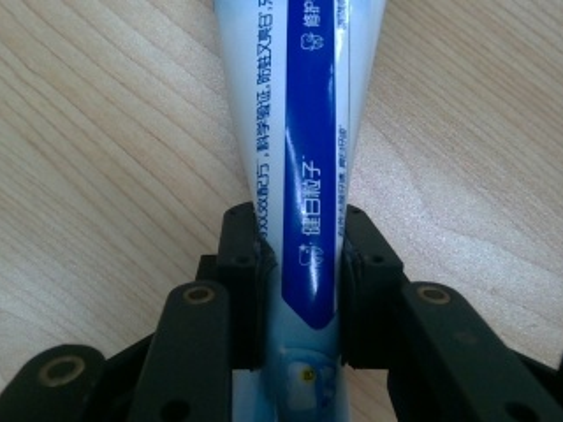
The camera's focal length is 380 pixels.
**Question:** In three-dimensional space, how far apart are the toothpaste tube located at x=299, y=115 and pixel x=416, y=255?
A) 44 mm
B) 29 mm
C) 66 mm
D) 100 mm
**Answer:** C) 66 mm

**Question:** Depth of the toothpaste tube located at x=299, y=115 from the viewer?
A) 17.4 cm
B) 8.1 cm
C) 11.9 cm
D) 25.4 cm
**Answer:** B) 8.1 cm

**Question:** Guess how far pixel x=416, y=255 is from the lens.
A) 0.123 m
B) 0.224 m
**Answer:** A) 0.123 m

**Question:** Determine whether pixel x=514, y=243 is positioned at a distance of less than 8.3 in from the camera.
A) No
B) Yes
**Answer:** B) Yes

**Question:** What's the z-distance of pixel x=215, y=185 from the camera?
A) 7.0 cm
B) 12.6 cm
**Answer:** B) 12.6 cm

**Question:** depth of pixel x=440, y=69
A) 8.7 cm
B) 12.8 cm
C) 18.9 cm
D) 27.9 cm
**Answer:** B) 12.8 cm

